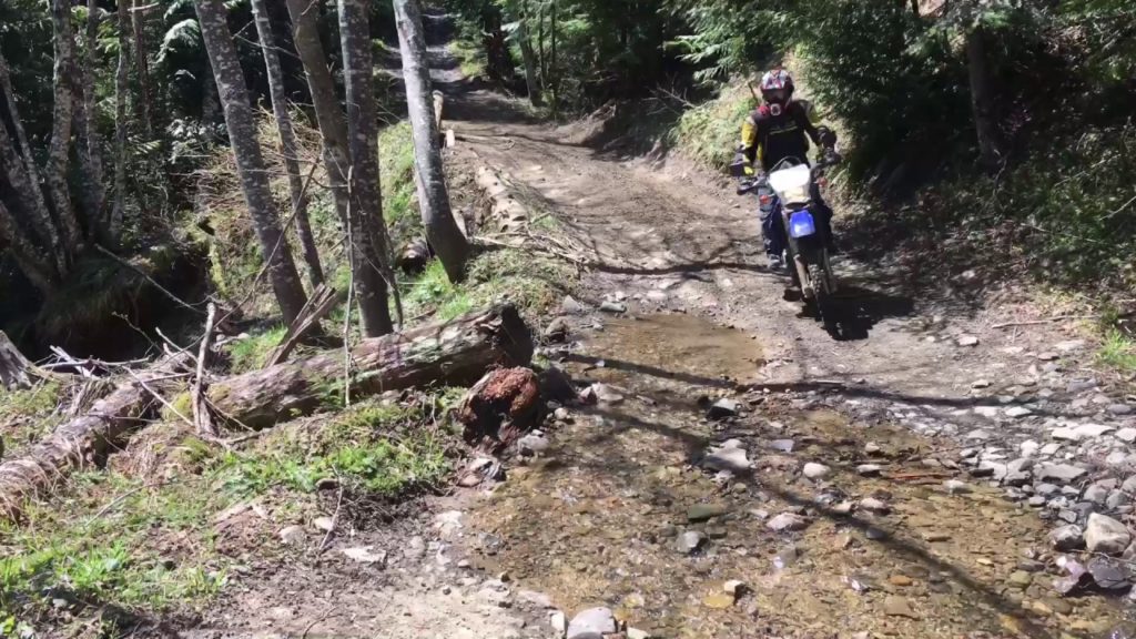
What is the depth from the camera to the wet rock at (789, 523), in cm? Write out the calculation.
Edge pixels: (765, 524), (806, 519)
Actual span parallel to the image plane ≈ 20.9 cm
Span in the image = √((806 - 765)² + (524 - 519)²) = 41 px
Focal length ≈ 800 px
Distance from the camera = focal length × actual span / span in the image = 800 × 20.9 / 41 = 407.8 cm
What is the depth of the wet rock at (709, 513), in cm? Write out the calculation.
Edge pixels: (686, 514), (727, 510)
Actual span parallel to the image plane ≈ 22.0 cm
Span in the image = √((727 - 686)² + (514 - 510)²) = 41 px
Distance from the camera = focal length × actual span / span in the image = 800 × 22.0 / 41 = 429.3 cm
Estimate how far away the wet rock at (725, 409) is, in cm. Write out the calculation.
Edge pixels: (707, 411), (740, 406)
Actual span parallel to the image plane ≈ 22.3 cm
Span in the image = √((740 - 707)² + (411 - 406)²) = 33 px
Distance from the camera = focal length × actual span / span in the image = 800 × 22.3 / 33 = 540.6 cm
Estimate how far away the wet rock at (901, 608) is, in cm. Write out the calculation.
Edge pixels: (883, 610), (918, 614)
Actual span parallel to the image plane ≈ 14.6 cm
Span in the image = √((918 - 883)² + (614 - 610)²) = 35 px
Distance from the camera = focal length × actual span / span in the image = 800 × 14.6 / 35 = 333.7 cm
